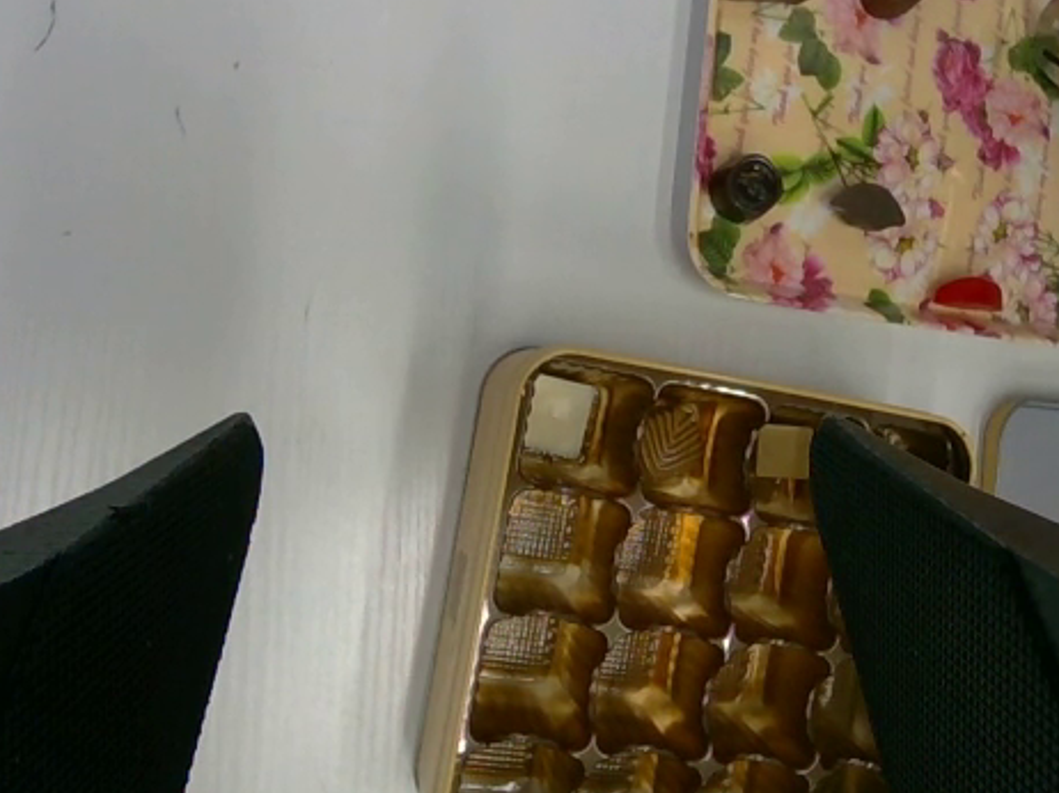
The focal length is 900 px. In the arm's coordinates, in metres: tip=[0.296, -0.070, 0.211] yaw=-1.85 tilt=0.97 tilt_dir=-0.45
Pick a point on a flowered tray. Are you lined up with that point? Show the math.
Flowered tray: at (927, 106)
Spot straight below the gripper: (411, 421)
Gap right in the image: about 0.222 m
Gap up in the image: about 0.136 m
Image right, in the arm's axes = (cos(yaw), sin(yaw)) = (cos(-1.85), sin(-1.85)) = (-0.276, -0.961)
Image up, in the arm's axes = (-sin(yaw), cos(yaw)) = (0.961, -0.276)
Move = gap right * image right + gap up * image up = 0.222 * (-0.276, -0.961) + 0.136 * (0.961, -0.276) = (0.069, -0.251) m
Target = tip + move = (0.296, -0.070) + (0.069, -0.251) = (0.365, -0.321) m
Distance to move = sqrt(0.069^2 + (-0.251)^2) = 0.260 m
Lined up (within 0.02 m)? 0.260 >= 0.02, so no
